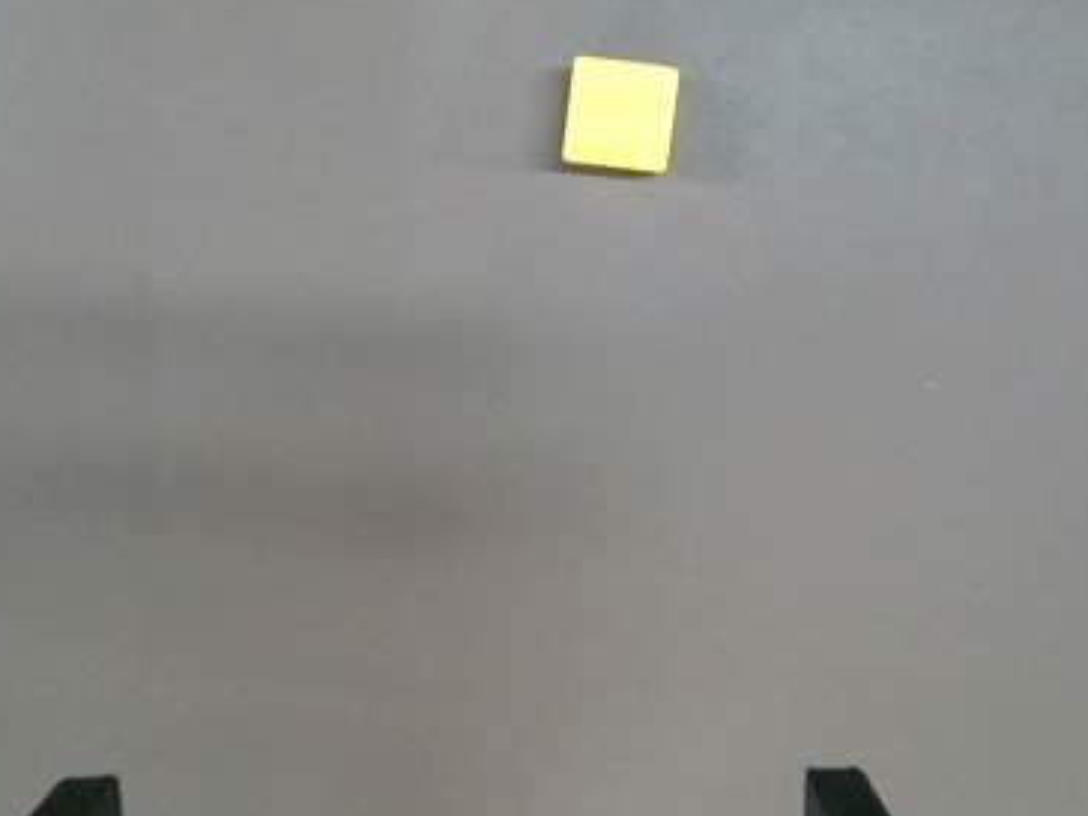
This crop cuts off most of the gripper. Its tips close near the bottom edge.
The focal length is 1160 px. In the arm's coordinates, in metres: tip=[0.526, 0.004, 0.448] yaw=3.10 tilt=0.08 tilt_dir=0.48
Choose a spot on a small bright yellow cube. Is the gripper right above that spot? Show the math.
Small bright yellow cube: at (617, 127)
Going straight down, the gripper lands at: (572, 352)
Offset right in the picture ~ 0.023 m
Offset up in the picture ~ 0.114 m
Picture right, in the arm's axes = (cos(yaw), sin(yaw)) = (cos(3.10), sin(3.10)) = (-0.999, 0.042)
Picture up, in the arm's axes = (-sin(yaw), cos(yaw)) = (-0.042, -0.999)
Move = offset right * picture right + offset up * picture up = 0.023 * (-0.999, 0.042) + 0.114 * (-0.042, -0.999) = (-0.028, -0.113) m
Goal = tip + move = (0.526, 0.004) + (-0.028, -0.113) = (0.498, -0.109) m
Length of the move = sqrt((-0.028)**2 + (-0.113)**2) = 0.116 m
Lined up (within 0.02 m)? 0.116 >= 0.02, so no
